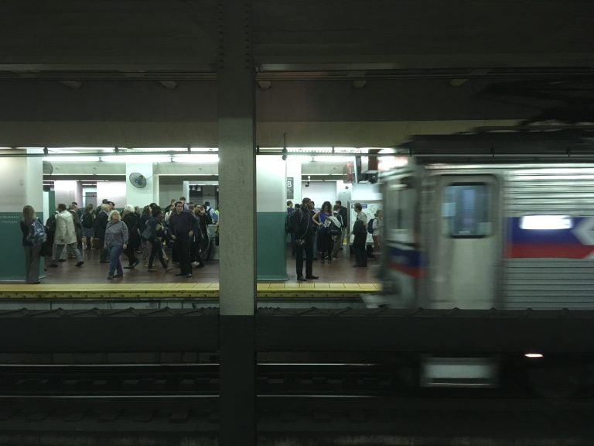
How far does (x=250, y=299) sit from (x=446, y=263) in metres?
2.46

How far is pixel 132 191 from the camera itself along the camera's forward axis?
17875 millimetres

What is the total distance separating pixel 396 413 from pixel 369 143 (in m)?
5.40

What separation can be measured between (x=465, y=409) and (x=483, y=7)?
3.71 m

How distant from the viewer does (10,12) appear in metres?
3.32

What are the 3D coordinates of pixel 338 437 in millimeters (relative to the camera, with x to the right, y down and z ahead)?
(379, 1958, 4332)

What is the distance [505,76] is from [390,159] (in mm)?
1677

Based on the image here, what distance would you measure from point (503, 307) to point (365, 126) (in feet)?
13.2

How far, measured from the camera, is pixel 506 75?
5438 mm

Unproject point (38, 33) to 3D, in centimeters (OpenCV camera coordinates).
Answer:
(-184, -135, 337)

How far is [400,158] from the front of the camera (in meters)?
5.60

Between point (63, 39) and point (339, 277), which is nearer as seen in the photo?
point (63, 39)

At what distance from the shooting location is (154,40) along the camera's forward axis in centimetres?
336

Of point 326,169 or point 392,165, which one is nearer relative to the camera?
point 392,165

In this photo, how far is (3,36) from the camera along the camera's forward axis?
11.0ft

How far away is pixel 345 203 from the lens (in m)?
19.0

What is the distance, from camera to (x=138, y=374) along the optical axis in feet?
19.8

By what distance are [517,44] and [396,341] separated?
227cm

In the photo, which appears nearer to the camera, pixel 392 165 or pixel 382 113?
pixel 392 165

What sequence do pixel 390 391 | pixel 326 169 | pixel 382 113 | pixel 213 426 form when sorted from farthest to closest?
pixel 326 169 > pixel 382 113 > pixel 390 391 > pixel 213 426

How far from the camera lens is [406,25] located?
3.32 metres

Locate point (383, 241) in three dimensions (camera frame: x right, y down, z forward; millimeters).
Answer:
(1119, 236, 6141)

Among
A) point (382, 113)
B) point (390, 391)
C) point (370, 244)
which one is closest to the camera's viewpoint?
point (390, 391)
